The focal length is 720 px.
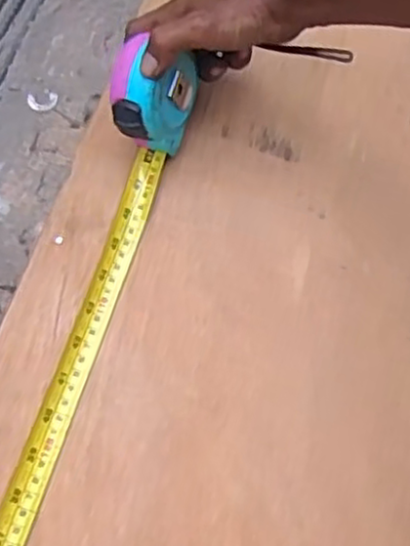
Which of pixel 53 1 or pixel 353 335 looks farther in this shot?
pixel 53 1

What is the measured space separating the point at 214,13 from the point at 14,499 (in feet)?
1.106

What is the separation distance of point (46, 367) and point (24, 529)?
0.325 feet

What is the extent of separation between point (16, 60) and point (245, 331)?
467 millimetres

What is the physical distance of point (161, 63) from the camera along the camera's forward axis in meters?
0.475

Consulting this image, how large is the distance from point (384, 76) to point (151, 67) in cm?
24.0

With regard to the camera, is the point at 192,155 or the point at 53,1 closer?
the point at 192,155

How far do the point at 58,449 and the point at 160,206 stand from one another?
0.616 feet

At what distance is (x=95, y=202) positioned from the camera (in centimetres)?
54.3

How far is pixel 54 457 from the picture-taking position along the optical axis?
49.0cm

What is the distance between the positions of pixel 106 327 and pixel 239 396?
10.5 cm

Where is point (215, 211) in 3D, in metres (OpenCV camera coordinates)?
(0.008, -0.048, 0.554)

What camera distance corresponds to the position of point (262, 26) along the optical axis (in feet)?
1.552

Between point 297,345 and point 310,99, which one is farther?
point 310,99

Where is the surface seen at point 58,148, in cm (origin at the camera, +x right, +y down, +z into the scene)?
(-15.5, -13.3, 76.6)

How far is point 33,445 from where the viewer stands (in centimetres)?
48.7

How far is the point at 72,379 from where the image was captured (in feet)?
1.653

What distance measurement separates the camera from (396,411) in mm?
526

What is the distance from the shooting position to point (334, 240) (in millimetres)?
560

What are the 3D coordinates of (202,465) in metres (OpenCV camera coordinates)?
(-0.001, 0.126, 0.495)

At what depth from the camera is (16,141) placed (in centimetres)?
77.5

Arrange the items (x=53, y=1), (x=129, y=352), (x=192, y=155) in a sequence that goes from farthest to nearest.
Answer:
(x=53, y=1), (x=192, y=155), (x=129, y=352)

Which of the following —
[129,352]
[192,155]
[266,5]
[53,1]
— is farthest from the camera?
[53,1]
